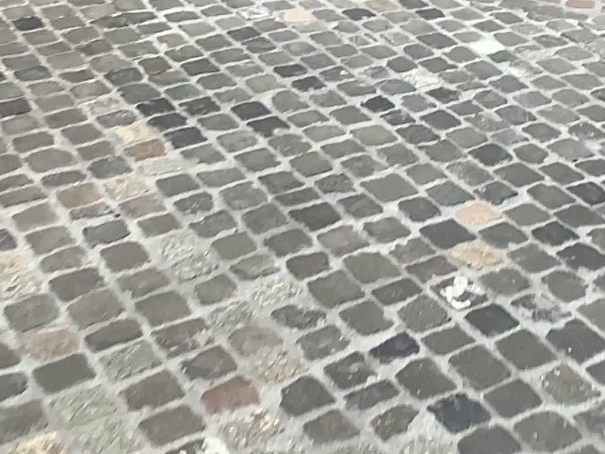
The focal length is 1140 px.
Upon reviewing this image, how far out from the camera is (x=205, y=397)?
2069 mm

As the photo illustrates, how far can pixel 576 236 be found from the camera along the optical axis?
2482mm

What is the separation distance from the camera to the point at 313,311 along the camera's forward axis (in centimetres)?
227

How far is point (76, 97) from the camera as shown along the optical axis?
10.1 feet

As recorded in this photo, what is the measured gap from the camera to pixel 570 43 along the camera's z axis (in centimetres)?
339

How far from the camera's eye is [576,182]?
268cm

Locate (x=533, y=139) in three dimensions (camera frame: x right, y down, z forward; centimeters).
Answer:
(58, -22, 285)

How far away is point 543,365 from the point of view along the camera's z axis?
2112mm

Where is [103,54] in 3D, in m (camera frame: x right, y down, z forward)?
(-0.57, -0.50, 3.30)

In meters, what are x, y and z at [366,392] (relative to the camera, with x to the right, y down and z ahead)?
(0.12, 0.30, 2.07)

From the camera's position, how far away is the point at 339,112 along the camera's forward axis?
2.96 m

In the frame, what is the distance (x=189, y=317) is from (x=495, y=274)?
2.07 ft

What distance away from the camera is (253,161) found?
2759 millimetres
